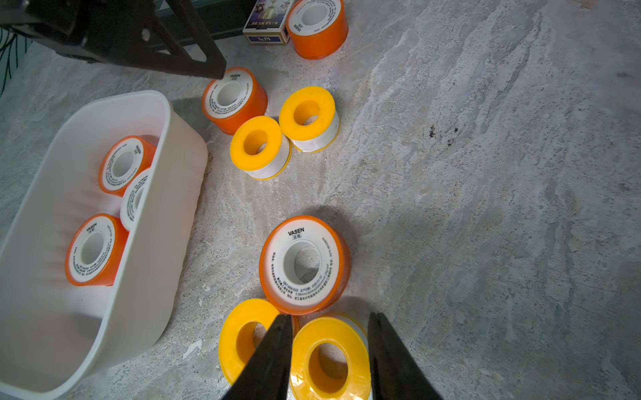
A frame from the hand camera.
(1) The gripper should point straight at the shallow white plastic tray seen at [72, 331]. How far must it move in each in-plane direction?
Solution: Left 26.3cm, down 13.1cm.
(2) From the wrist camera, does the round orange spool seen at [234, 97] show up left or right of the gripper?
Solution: Left.
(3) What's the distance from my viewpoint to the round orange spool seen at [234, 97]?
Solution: Roughly 26.6cm.
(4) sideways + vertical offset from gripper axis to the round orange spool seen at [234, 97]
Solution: Left 10.9cm, up 6.8cm.
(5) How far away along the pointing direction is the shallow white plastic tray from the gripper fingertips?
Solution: Roughly 8.6cm.
